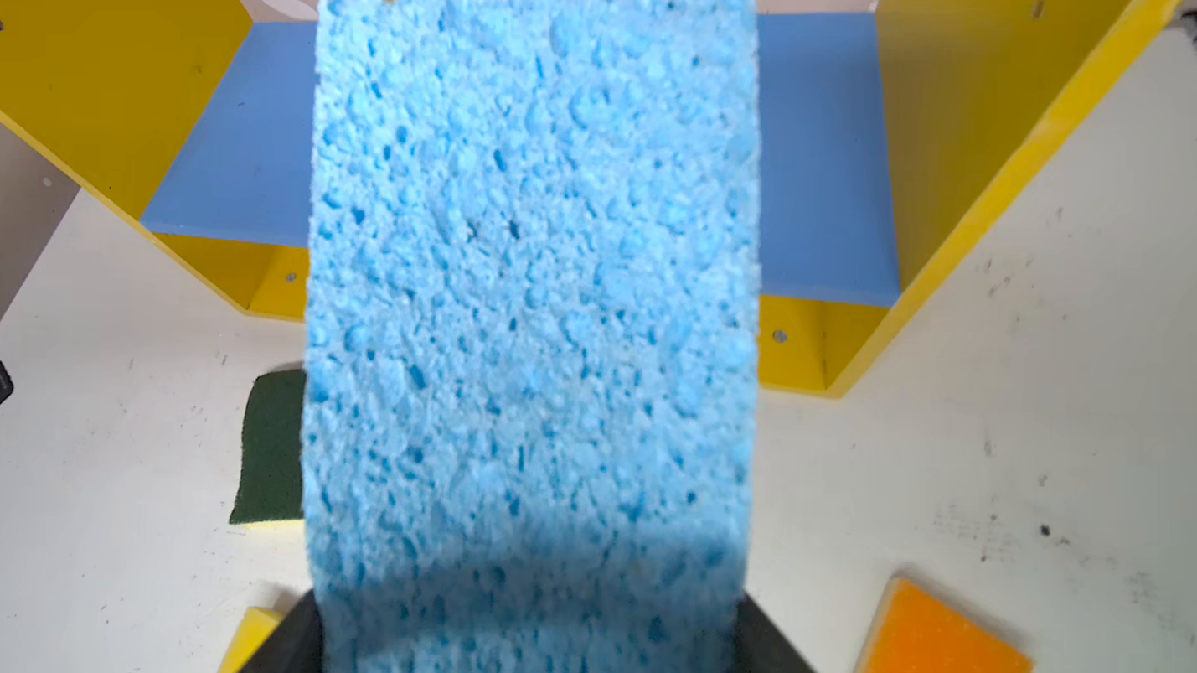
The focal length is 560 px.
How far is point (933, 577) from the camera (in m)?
0.348
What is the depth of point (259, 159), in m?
0.416
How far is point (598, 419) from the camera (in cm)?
8.6
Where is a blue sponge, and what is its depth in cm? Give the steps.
Position in the image: (531, 313)
Endpoints: (308, 374), (755, 391)
Apparent size = sqrt((755 - 308)^2 + (391 - 374)^2) = 447 px
Physical size: about 6.9 cm
Depth = focal length * physical size / apparent size = 560 * 6.9 / 447 = 8.6 cm
